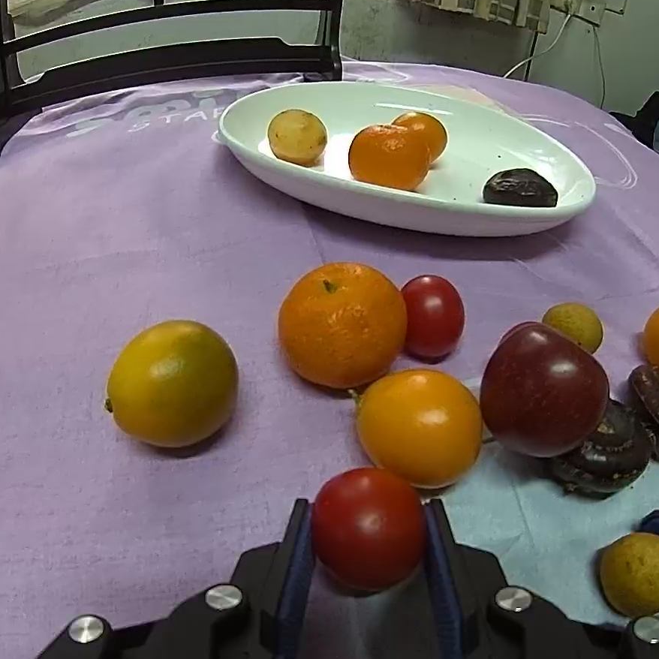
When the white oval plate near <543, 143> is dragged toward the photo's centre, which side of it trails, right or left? Right
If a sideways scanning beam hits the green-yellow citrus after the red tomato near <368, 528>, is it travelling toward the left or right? Left
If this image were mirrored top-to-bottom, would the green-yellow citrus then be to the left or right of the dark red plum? Left
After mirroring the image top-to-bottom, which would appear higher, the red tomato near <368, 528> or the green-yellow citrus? The red tomato
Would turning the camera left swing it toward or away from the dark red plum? Away from
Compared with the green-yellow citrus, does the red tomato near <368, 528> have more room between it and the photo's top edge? Yes
